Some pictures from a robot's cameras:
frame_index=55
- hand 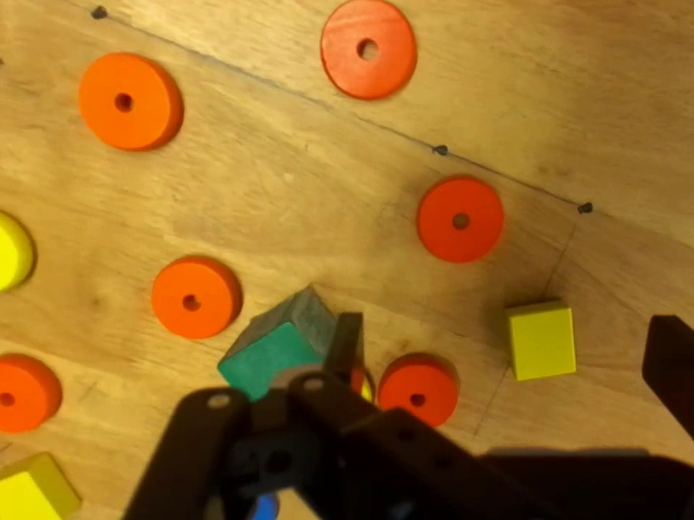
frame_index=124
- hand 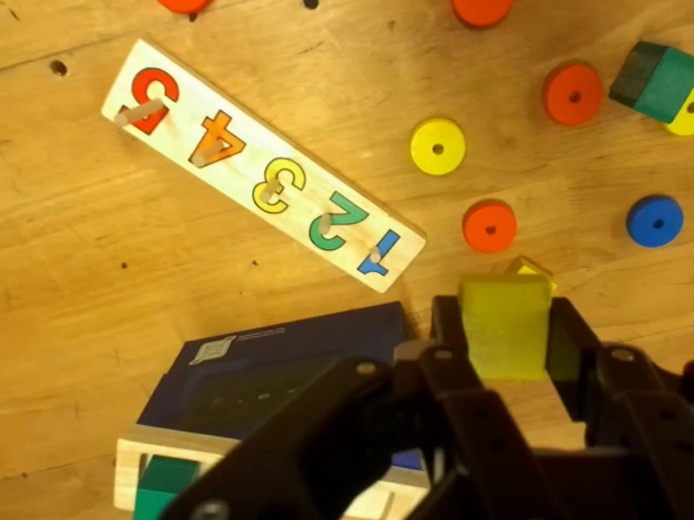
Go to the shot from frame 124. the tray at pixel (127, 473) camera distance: 28 centimeters
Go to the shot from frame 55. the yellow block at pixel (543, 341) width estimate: 3 centimeters
